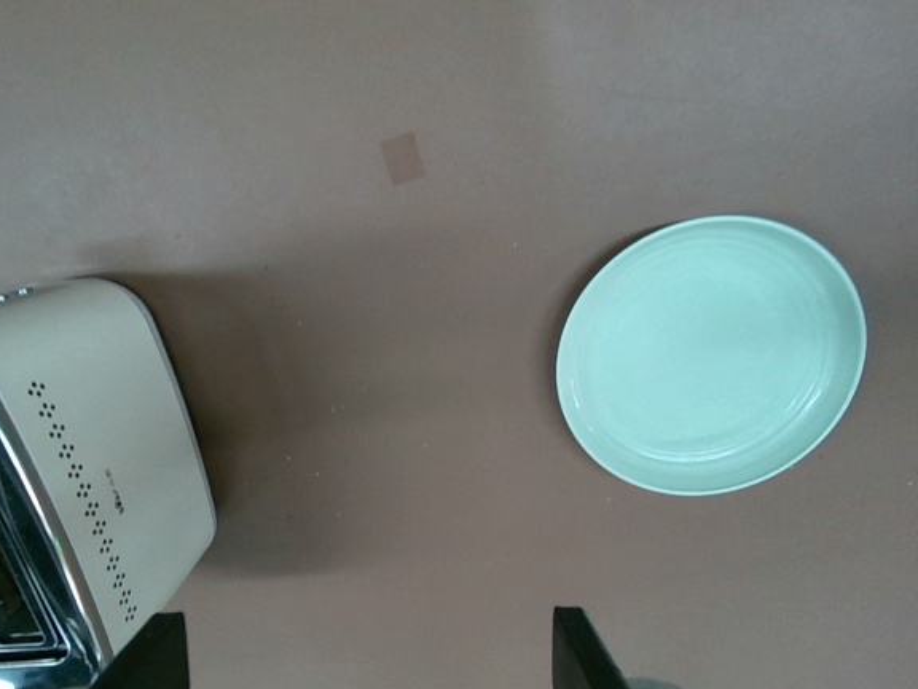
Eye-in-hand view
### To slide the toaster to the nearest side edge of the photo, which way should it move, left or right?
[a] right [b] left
b

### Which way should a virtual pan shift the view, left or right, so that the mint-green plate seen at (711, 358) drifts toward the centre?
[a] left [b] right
b

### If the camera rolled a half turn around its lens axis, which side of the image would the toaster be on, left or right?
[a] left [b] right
b

